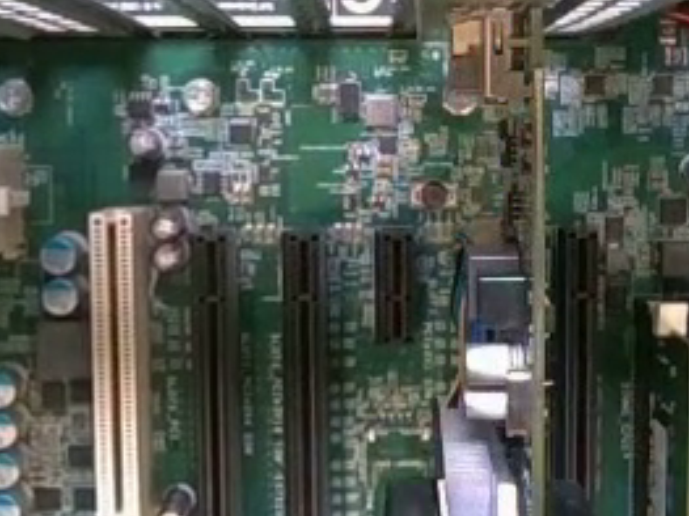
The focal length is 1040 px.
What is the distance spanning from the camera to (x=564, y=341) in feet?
0.76

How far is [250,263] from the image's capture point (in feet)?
0.78

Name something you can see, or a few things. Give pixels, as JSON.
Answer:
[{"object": "gpu", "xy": [493, 344]}]

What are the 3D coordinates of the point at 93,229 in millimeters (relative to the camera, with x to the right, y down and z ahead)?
(-53, -6, 223)

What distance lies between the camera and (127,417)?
0.23 m

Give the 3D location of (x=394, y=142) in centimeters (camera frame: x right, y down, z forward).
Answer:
(1.1, -2.6, 23.3)

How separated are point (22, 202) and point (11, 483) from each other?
62 mm

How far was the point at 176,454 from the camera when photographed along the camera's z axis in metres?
0.24

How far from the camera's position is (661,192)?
0.763ft

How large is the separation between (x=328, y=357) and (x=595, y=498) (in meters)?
0.07

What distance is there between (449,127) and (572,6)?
0.234ft

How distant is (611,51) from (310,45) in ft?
0.23

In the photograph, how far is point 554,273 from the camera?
233 mm

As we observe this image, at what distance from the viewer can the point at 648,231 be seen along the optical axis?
0.767 feet

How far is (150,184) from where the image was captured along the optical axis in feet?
0.77
